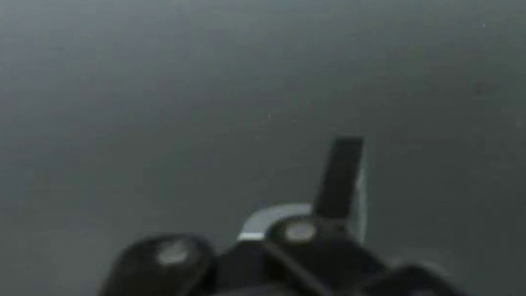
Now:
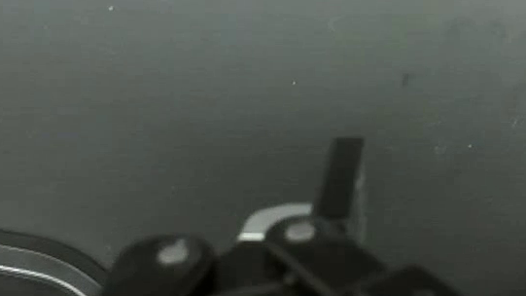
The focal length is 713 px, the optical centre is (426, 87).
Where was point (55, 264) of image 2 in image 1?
hidden
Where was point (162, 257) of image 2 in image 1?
on the gripper
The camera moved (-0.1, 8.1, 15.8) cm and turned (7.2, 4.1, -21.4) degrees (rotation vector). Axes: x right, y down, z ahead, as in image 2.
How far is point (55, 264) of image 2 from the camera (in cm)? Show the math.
In image 1: hidden, so can't triangulate
Depth ≈ 42.2 cm
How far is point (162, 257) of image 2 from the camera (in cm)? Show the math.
In image 1: it moves with the camera, so can't triangulate
Depth ≈ 10.5 cm
